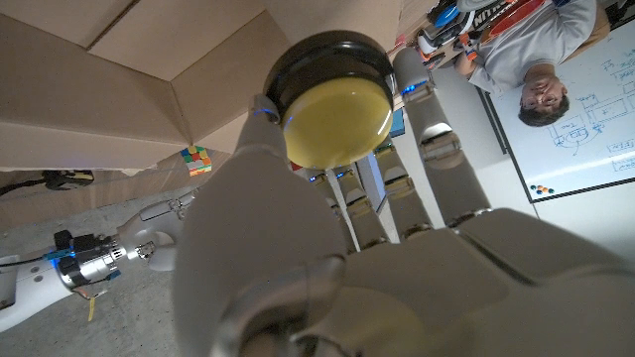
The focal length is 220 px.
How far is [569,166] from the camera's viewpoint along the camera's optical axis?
4.611ft

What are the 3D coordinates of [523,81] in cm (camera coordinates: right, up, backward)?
(121.8, 58.8, -130.5)

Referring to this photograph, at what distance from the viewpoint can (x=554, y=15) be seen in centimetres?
106.1

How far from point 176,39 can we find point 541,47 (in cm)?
167.4

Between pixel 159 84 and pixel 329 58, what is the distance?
12.58 inches

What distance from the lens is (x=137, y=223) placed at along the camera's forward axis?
39.1 cm

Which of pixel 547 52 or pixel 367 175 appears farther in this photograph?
pixel 547 52

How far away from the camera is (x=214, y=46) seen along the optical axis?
30.6 centimetres

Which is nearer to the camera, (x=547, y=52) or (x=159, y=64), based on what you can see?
(x=159, y=64)

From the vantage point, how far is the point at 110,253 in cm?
37.7

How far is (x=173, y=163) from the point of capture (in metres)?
0.621

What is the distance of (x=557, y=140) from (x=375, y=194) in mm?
1350

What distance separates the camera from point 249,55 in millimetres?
297

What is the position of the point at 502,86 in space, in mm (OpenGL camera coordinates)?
(1123, 576, -1340)

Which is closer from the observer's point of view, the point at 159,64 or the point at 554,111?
the point at 159,64

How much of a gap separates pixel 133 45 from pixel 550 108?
5.800 ft

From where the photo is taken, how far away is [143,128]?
26.6 cm
